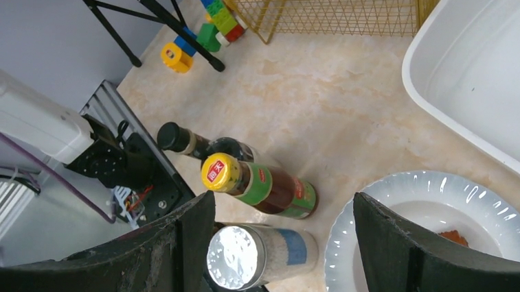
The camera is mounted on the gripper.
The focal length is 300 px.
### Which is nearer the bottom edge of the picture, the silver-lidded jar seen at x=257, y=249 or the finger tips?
the silver-lidded jar seen at x=257, y=249

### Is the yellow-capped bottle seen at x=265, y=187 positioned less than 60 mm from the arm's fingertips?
nope

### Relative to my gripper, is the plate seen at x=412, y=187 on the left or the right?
right

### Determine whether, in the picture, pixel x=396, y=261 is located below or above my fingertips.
below

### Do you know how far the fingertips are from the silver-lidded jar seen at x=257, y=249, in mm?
130 mm

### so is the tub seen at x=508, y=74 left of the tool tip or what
nope

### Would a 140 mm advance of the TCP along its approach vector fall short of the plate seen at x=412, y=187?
nope

